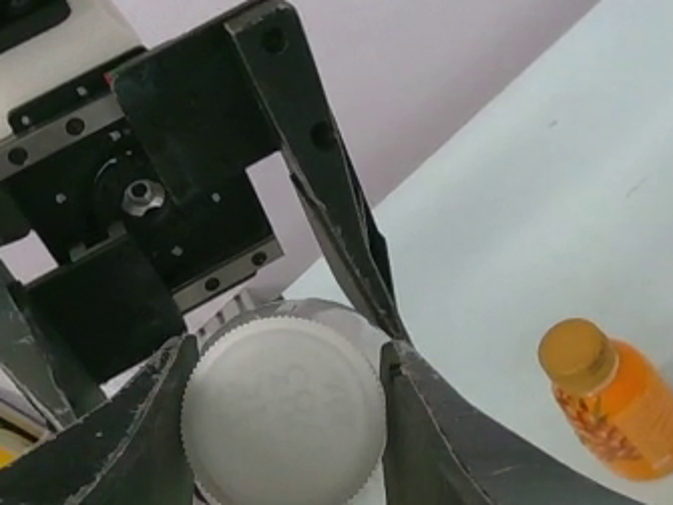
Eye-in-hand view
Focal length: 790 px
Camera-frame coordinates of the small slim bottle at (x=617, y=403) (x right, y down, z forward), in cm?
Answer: [18.3, 8.3, 44.9]
